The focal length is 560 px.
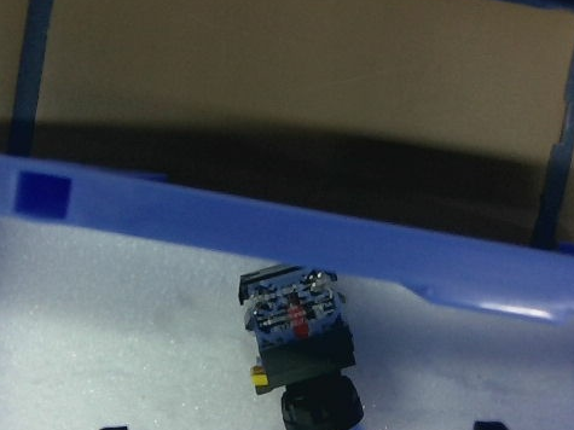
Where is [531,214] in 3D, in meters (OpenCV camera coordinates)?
(0.103, 0.000, 0.243)

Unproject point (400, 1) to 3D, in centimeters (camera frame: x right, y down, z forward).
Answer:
(4.6, -8.7, 23.3)

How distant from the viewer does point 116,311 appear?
0.740 feet

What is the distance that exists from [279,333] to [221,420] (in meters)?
0.053

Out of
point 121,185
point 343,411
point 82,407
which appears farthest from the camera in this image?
point 82,407

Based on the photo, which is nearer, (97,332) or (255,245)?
(255,245)

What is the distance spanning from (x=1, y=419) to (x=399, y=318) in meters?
0.172

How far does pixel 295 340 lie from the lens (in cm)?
21.1

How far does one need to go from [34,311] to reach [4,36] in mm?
112

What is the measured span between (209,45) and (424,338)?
15.1cm

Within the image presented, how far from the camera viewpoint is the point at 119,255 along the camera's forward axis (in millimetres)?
225

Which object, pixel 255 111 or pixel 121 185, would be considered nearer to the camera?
pixel 121 185

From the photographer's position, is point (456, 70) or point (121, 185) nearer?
point (121, 185)

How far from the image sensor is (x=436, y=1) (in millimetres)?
235

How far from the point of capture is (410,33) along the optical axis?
0.771 feet

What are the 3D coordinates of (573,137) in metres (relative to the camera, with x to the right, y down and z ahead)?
(0.120, -0.033, 0.243)

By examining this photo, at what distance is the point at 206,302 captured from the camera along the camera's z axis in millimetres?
228

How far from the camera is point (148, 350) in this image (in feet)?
0.747

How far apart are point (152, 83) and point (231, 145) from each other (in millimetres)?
41

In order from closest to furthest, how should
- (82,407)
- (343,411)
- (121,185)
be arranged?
(121,185) → (343,411) → (82,407)

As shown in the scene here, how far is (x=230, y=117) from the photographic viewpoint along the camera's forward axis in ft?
0.757

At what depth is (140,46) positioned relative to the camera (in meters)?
0.227

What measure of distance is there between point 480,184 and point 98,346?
17.3 centimetres
